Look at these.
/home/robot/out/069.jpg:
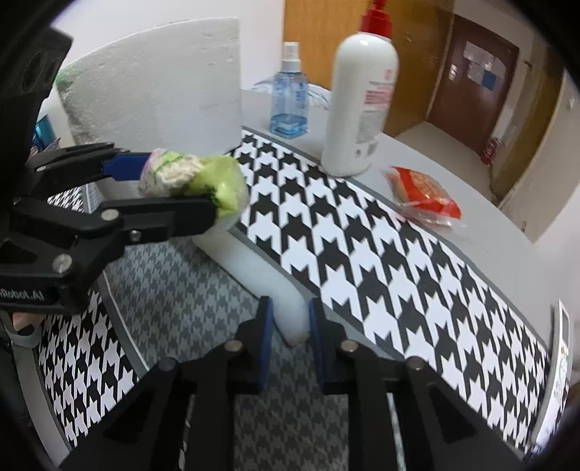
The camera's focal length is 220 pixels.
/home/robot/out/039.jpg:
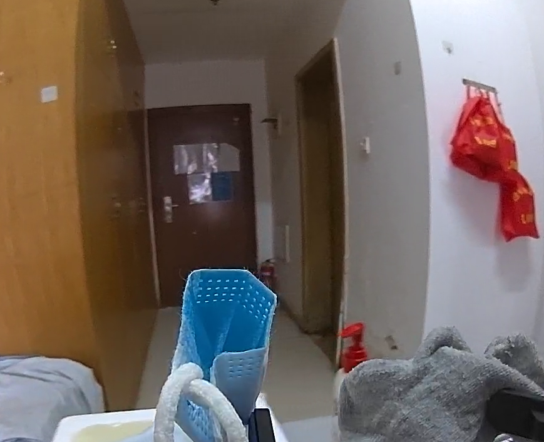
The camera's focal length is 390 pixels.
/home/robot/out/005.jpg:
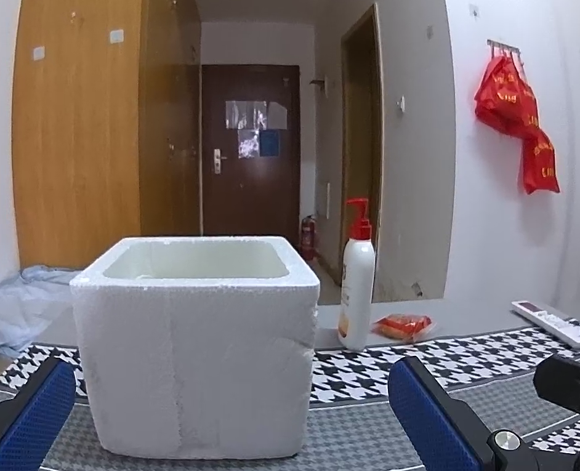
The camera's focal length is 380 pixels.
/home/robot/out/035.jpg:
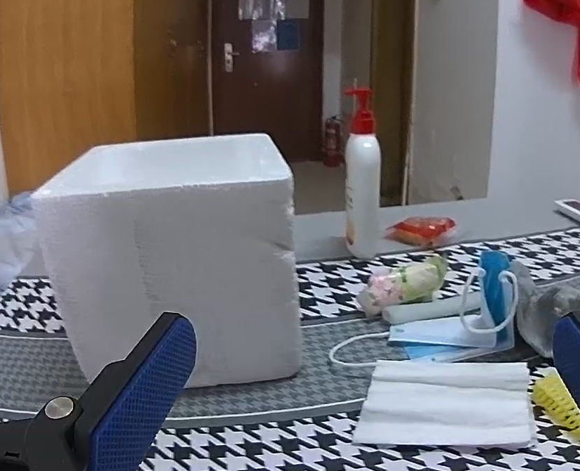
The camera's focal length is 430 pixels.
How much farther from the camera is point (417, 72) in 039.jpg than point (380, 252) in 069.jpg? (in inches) 48.8 inches.
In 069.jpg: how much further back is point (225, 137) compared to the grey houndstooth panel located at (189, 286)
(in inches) About 3.2 inches.
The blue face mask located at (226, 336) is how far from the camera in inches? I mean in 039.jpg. About 3.1 inches.
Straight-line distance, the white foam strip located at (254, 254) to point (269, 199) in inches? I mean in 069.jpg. About 2.3 inches.
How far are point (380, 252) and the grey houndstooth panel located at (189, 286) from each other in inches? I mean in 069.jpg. About 5.6 inches.
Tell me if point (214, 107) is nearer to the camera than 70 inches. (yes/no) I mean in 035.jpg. No.
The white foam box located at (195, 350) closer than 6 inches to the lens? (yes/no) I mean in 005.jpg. No.
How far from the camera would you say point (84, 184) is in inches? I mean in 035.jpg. About 12.0 inches.
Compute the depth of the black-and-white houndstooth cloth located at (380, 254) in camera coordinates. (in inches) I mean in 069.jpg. About 6.3 inches.
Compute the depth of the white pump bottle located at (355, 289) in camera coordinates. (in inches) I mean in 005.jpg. About 18.8 inches.
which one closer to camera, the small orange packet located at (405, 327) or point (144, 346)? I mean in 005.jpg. Point (144, 346).
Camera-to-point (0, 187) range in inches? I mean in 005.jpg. About 46.5 inches.
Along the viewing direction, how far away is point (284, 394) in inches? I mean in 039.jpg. About 78.3 inches.
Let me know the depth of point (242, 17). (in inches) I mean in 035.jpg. About 138.4 inches.
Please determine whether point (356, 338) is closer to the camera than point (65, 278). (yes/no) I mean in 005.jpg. Yes.
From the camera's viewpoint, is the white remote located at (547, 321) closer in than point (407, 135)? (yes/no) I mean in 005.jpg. Yes.
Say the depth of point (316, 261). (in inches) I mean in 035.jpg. About 20.3 inches.
